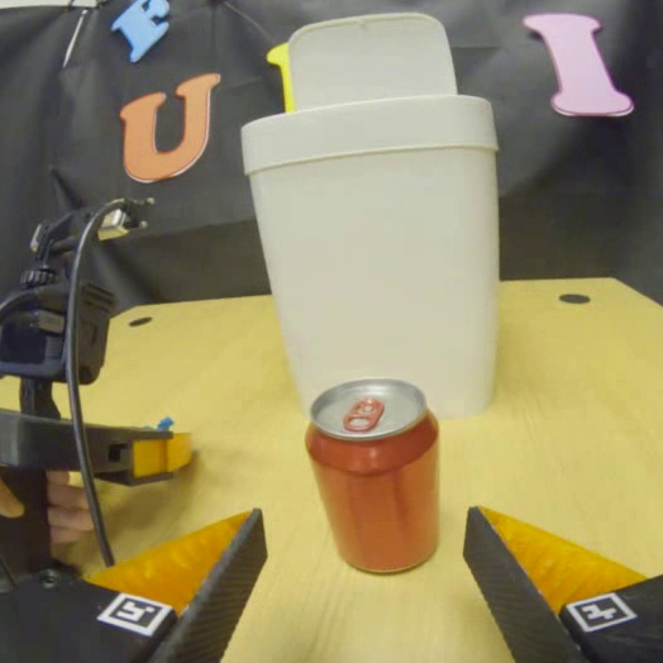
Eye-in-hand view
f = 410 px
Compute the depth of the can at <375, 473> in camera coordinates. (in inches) 6.6
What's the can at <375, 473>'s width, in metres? 0.057
